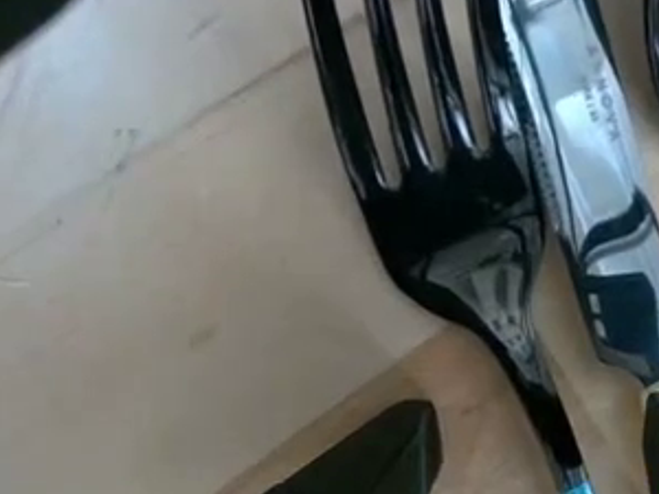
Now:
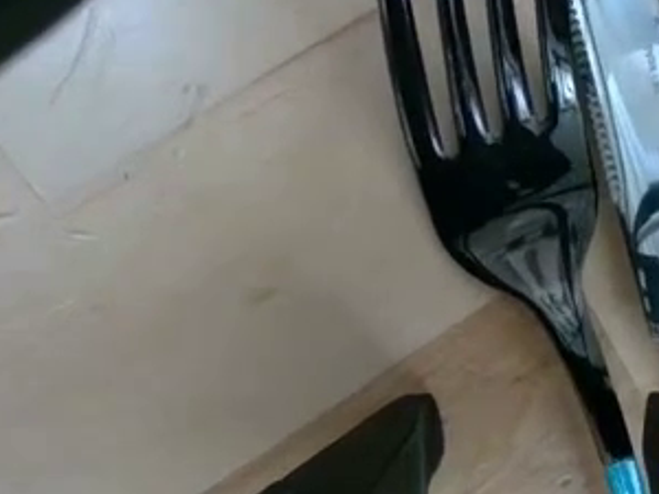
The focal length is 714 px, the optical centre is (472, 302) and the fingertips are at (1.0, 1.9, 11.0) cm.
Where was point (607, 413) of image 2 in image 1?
[561, 440]
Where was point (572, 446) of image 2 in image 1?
[527, 475]
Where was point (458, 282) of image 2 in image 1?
[405, 320]
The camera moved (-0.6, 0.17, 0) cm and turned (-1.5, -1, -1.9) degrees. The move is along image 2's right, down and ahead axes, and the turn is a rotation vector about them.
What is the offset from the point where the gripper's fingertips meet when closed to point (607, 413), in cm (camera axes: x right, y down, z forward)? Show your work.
Same point in image 1: (561, 440)
Lens distortion: small
With the camera's turn undone = (561, 440) rotated by (1.5, 1, 1.9) degrees = (569, 424)
Shift in x = 569 - 607 = -38 px
Pixels from centre = 569 - 472 = 97 px
Depth = (focal length × move right - pixels from centre × move ahead) / shift = (714 × (-0.6) - 97 × 0) / (-38) = (-428.4 - 0) / (-38) = -428.4 / (-38) = 11.3 cm
Right of the camera = (x - centre x) × depth / focal length = (607 - 472) × 11.3 / 714 = 2.1 cm
Down from the camera = (y - centre y) × depth / focal length = (413 - 302) × 11.3 / 714 = 1.8 cm
Offset = (right, down, depth) - fingertips = (2.1, 1.8, 11.3) - (1.0, 1.9, 11.0) = (1.1, -0.1, 0.3) cm
Between the fingers? yes
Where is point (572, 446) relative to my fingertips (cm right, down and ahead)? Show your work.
Same point in image 1: (527, 475)
Lens distortion: small
With the camera's turn undone = (527, 475) rotated by (1.5, 1, 1.9) degrees = (534, 457)
Shift in x = 534 - 572 = -38 px
Pixels from centre = 534 - 472 = 62 px
Depth = (focal length × move right - pixels from centre × move ahead) / shift = (714 × (-0.6) - 62 × 0) / (-38) = (-428.4 - 0) / (-38) = -428.4 / (-38) = 11.3 cm
Right of the camera = (x - centre x) × depth / focal length = (572 - 472) × 11.3 / 714 = 1.6 cm
Down from the camera = (y - centre y) × depth / focal length = (446 - 302) × 11.3 / 714 = 2.3 cm
Offset = (right, down, depth) - fingertips = (1.6, 2.3, 11.3) - (1.0, 1.9, 11.0) = (0.6, 0.4, 0.3) cm
Between the fingers? yes
